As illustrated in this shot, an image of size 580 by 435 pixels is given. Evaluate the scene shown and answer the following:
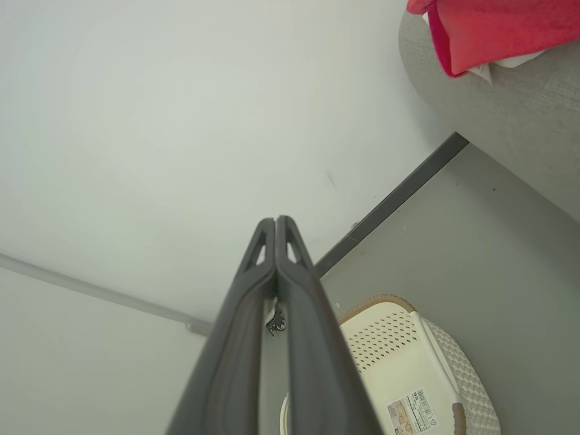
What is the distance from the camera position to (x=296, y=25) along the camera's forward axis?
45.7 cm

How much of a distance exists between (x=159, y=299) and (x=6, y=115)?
0.57 m

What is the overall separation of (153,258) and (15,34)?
51.6 cm

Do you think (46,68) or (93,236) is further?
(93,236)

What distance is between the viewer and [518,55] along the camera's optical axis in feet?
0.65

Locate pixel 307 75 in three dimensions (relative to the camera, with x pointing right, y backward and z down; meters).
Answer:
(0.030, -0.509, -0.240)

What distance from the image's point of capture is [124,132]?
524mm

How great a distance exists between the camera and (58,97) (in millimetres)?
466

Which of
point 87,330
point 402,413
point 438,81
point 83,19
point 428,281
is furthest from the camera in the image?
point 87,330

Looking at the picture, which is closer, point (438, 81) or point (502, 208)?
point (438, 81)

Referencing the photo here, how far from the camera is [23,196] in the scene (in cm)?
57.5

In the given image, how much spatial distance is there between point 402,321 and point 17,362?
773 mm

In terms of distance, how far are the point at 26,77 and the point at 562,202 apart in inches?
28.85

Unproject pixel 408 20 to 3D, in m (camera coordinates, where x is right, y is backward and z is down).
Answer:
(0.145, -0.374, -0.241)

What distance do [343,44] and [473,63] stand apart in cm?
30.8

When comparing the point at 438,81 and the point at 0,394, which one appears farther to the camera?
the point at 0,394

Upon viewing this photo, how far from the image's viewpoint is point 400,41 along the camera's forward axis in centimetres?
40.1

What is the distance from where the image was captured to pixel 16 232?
2.054 feet

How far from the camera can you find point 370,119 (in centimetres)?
57.7

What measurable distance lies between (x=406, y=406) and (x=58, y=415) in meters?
0.67

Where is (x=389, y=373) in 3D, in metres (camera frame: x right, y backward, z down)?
(0.181, -0.561, 0.283)

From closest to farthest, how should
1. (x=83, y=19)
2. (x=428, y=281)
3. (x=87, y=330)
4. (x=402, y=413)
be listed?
(x=83, y=19), (x=402, y=413), (x=428, y=281), (x=87, y=330)

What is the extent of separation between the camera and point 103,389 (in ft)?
2.07
